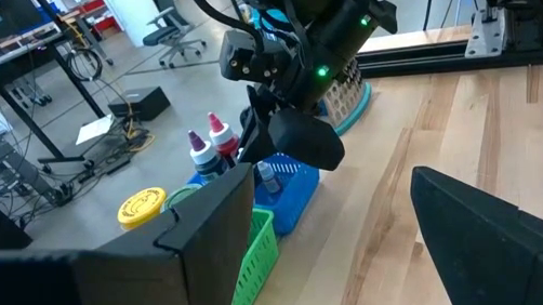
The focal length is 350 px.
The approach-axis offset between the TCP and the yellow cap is 185 mm.
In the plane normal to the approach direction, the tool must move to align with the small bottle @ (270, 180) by 50 mm to the left and 172 mm down.
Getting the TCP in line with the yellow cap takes 166 mm to the left and 141 mm down.
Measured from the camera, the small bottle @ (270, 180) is 448 mm away.
